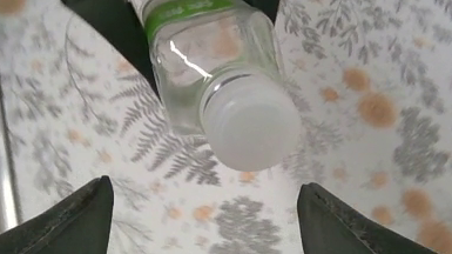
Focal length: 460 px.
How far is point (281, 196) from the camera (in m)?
0.45
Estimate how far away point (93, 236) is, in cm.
12.7
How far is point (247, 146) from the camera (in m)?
0.16
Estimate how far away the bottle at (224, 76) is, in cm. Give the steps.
Actual size ~ 5.3 cm
Edge pixels: (160, 95), (279, 60)
Size in pixels = sqrt((279 - 160)**2 + (95 - 60)**2) = 124 px
Distance from the camera = focal length * actual size / size in pixels = 460 * 5.3 / 124 = 19.7 cm
